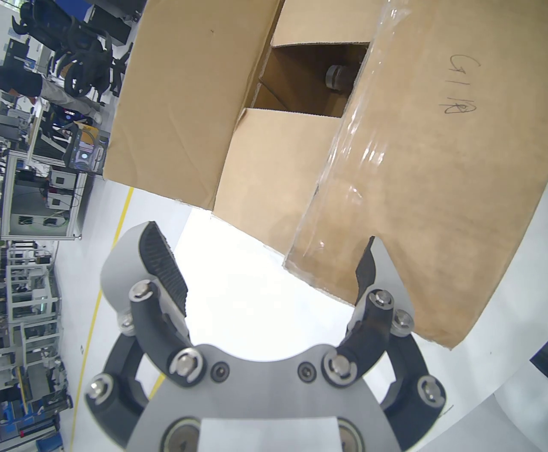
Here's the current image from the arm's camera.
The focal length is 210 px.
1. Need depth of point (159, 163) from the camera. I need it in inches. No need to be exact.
8 in.
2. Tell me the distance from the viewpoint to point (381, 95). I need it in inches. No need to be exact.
5 in.
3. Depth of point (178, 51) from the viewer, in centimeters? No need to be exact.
18 cm.
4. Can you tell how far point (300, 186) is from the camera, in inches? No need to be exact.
7 in.
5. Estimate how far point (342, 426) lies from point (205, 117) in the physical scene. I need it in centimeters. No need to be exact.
24 cm.
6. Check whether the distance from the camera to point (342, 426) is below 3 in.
Yes.
